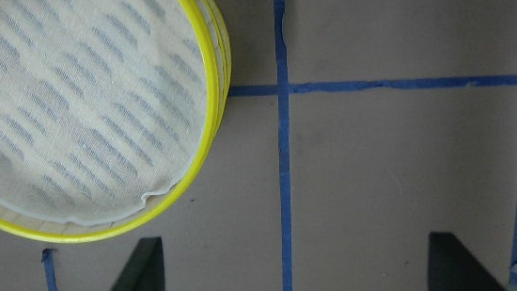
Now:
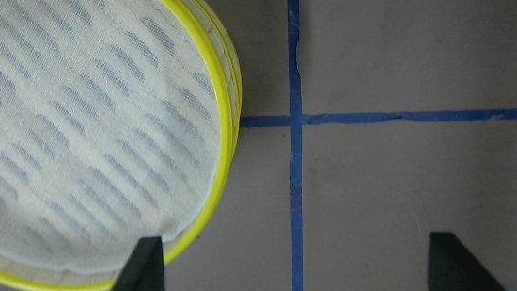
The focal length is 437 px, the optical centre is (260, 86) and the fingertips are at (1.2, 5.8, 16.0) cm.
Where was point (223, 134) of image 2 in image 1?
[210, 96]
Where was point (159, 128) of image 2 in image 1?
[152, 91]
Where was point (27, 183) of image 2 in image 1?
[32, 144]
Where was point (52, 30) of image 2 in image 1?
[52, 0]
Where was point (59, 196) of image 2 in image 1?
[61, 156]
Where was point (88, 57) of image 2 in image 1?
[86, 26]
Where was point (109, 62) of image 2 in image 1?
[105, 30]
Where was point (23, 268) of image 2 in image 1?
[30, 221]
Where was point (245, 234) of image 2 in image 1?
[237, 197]
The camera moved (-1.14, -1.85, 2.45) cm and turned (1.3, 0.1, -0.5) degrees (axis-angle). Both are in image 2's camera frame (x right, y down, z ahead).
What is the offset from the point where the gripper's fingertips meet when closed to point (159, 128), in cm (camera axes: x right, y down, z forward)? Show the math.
Match in image 1: (152, 91)
Lens distortion: small
Without the rotation = (152, 91) rotated by (-1.3, -0.1, 0.5) degrees = (151, 100)
Parallax in y = 100 - 128 = -28 px
Pixels from centre = 100 - 86 = 14 px
Depth = (focal length * move down - pixels from centre * move ahead) / parallax = (437 * (-1.85) - 14 * 2.45) / (-28) = (-808.45 - 34.3) / (-28) = -842.75 / (-28) = 30.1 cm
Right of the camera = (x - centre x) * depth / focal length = (159 - 260) * 30.1 / 437 = -7.0 cm
Down from the camera = (y - centre y) * depth / focal length = (128 - 86) * 30.1 / 437 = 2.9 cm
From the fingertips = (right, down, depth) - fingertips = (-7.0, 2.9, 30.1) - (1.2, 5.8, 16.0) = (-8.2, -2.9, 14.1) cm
Would the fingertips close on that exact spot? no
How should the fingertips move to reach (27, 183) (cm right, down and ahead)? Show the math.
Match in image 1: (32, 144)
Lens distortion: small
Without the rotation = (32, 144) rotated by (-1.3, -0.1, 0.5) degrees = (30, 152)
Parallax in y = 152 - 183 = -31 px
Pixels from centre = 152 - 86 = 66 px
Depth = (focal length * move down - pixels from centre * move ahead) / parallax = (437 * (-1.85) - 66 * 2.45) / (-31) = (-808.45 - 161.7) / (-31) = -970.15 / (-31) = 31.3 cm
Right of the camera = (x - centre x) * depth / focal length = (27 - 260) * 31.3 / 437 = -16.7 cm
Down from the camera = (y - centre y) * depth / focal length = (183 - 86) * 31.3 / 437 = 6.9 cm
From the fingertips = (right, down, depth) - fingertips = (-16.7, 6.9, 31.3) - (1.2, 5.8, 16.0) = (-17.9, 1.1, 15.3) cm
Would the fingertips close on that exact spot? no
